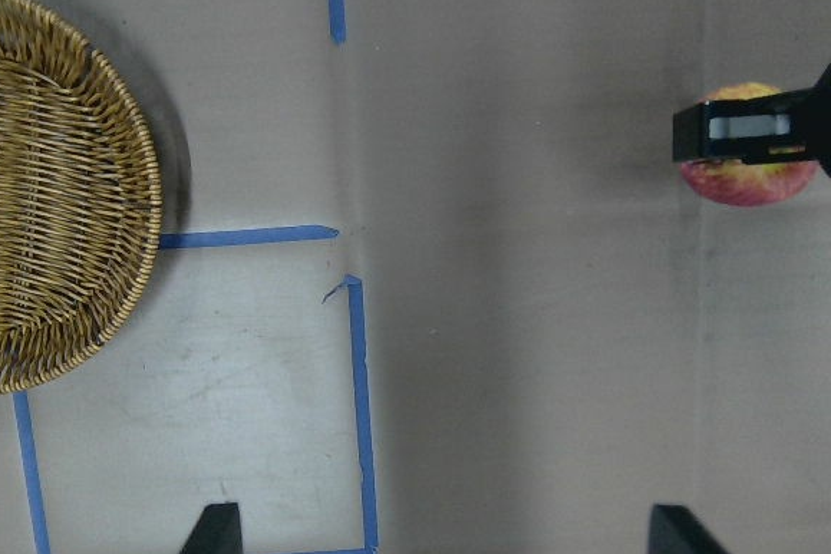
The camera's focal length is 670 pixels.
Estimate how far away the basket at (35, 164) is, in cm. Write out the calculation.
Actual size ≈ 22.6 cm
Opposite edges: (36, 3), (36, 383)
Size in pixels = 383 - 3 = 380 px
Depth = focal length × actual size / size in pixels = 670 × 22.6 / 380 = 39.8 cm
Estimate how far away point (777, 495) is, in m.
0.492
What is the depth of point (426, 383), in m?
0.470
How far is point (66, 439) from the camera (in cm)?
47.3
